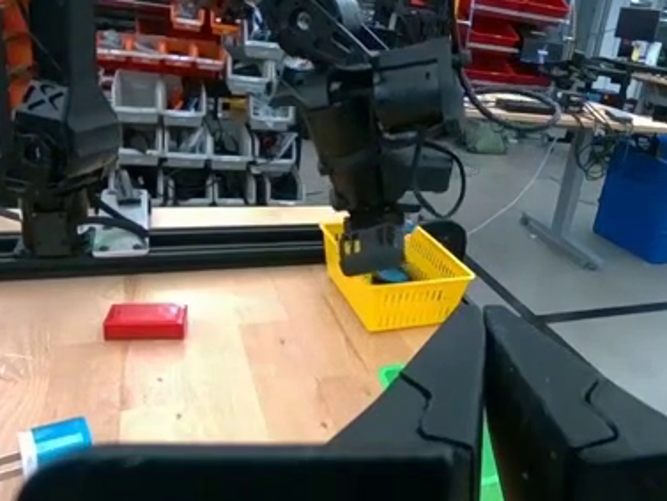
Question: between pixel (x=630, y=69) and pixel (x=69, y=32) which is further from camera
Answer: pixel (x=630, y=69)

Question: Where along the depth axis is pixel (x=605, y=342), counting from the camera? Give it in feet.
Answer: 6.8 ft

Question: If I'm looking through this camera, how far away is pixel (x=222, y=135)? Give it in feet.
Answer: 7.5 ft

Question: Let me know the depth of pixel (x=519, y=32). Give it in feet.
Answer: 14.2 ft

